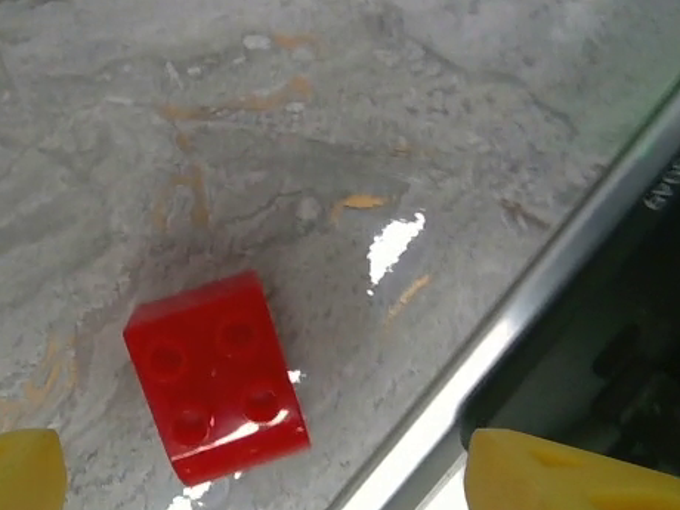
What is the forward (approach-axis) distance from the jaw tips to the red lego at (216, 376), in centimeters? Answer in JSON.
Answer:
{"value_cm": 3.3}
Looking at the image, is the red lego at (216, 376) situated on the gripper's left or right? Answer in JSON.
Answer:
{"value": "left"}
